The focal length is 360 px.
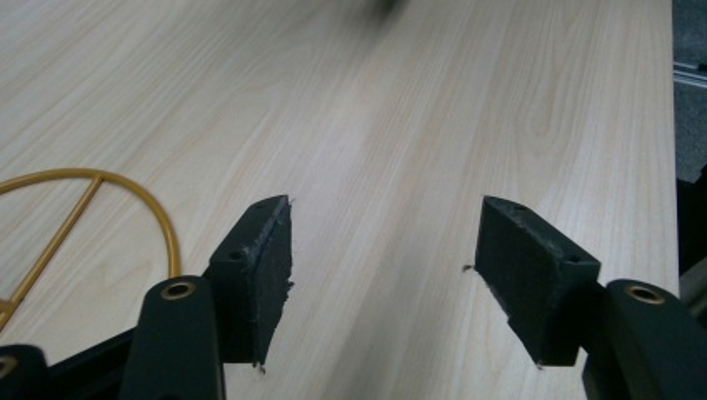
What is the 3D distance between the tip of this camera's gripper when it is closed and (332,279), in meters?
0.070

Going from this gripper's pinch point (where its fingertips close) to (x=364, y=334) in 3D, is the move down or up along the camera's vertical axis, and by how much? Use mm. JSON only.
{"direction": "down", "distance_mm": 52}

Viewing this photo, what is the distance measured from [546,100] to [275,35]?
0.191 m

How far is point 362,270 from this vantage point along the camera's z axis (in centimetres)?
17.5

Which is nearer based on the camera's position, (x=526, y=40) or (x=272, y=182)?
(x=272, y=182)

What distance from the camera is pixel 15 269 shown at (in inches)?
7.16

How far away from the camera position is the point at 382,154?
20.8 cm

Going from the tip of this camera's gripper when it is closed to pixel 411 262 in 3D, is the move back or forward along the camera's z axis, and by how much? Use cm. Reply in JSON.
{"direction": "forward", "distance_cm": 6.3}

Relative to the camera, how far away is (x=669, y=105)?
0.715 ft

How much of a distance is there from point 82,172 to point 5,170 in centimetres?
5.1

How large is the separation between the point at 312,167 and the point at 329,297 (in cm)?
7.4

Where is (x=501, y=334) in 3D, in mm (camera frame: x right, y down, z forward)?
(65, 59, 158)

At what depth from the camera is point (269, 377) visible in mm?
154

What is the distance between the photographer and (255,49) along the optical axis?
25.8cm

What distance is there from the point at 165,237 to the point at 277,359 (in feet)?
0.280

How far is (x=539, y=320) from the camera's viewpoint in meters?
0.075

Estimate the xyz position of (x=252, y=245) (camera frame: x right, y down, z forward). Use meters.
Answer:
(-0.021, 0.009, 0.076)

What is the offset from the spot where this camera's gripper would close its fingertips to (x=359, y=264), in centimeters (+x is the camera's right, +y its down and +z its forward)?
(-0.7, 2.4, 6.3)

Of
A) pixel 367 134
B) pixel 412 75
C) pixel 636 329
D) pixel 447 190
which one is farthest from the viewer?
pixel 412 75

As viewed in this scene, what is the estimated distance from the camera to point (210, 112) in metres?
0.229

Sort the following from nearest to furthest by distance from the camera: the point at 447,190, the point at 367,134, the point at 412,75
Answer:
the point at 447,190
the point at 367,134
the point at 412,75

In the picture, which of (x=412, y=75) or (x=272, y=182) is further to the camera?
(x=412, y=75)

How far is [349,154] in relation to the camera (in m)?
0.209

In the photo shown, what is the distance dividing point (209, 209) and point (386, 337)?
114 mm

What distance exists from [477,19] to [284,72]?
0.147 meters

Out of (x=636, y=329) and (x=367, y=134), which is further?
(x=367, y=134)

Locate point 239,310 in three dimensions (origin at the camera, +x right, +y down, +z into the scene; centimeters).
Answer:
(-2.3, 2.2, 7.2)
